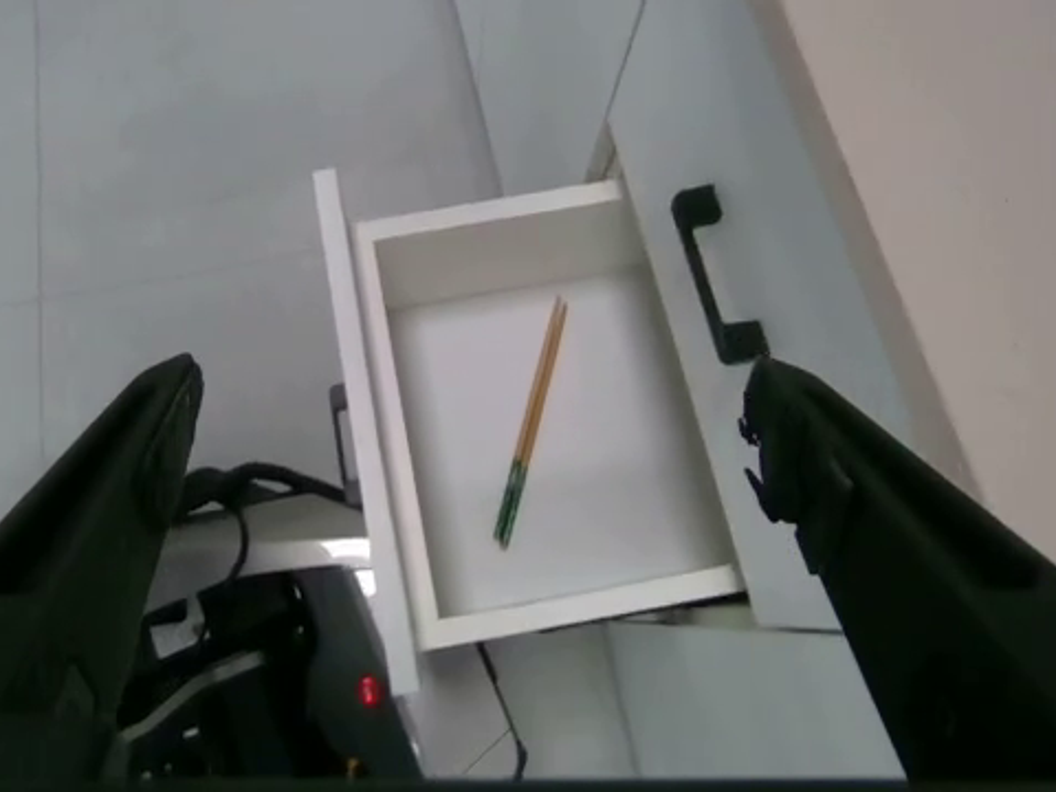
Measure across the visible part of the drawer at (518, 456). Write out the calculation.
Actual size: about 32.5 cm
Endpoints: (451, 207), (564, 623)
Size in pixels = sqrt((564 - 451)^2 + (623 - 207)^2) = 431 px
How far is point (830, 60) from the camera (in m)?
0.269
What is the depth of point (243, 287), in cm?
113.2
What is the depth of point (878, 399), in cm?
27.5
